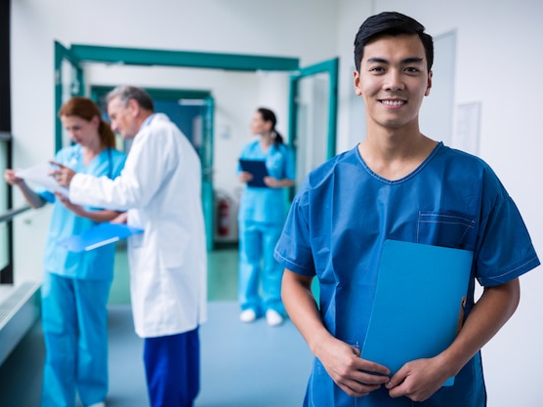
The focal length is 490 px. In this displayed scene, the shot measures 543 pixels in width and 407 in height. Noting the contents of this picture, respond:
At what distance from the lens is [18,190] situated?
10.1 ft

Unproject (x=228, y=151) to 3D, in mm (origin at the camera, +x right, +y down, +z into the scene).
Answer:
(-508, -605, 5697)

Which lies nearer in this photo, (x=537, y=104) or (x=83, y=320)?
(x=537, y=104)

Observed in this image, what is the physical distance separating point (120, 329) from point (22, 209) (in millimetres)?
914

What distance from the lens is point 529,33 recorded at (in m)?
1.70

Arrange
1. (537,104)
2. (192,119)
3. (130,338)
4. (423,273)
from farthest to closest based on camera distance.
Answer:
1. (192,119)
2. (130,338)
3. (537,104)
4. (423,273)

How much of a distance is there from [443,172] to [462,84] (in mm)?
1479

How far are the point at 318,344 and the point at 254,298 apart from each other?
8.10ft

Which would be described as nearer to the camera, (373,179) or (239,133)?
(373,179)

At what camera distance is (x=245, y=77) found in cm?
560

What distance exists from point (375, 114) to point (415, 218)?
0.62 feet

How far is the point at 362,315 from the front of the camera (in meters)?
0.85

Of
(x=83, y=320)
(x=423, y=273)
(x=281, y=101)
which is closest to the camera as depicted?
(x=423, y=273)

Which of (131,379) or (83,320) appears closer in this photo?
(83,320)

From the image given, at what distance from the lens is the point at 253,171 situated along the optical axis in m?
3.21

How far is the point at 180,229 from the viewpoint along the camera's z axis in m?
1.81

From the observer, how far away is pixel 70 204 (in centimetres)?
186

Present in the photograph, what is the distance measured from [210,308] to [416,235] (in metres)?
2.76

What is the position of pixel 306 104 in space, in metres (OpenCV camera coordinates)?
(0.28, -0.81, 3.98)

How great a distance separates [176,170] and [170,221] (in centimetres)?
19

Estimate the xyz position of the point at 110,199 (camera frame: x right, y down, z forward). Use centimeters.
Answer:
(-55, -1, 166)

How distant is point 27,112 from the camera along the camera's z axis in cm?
314

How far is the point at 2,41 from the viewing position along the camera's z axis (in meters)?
3.05
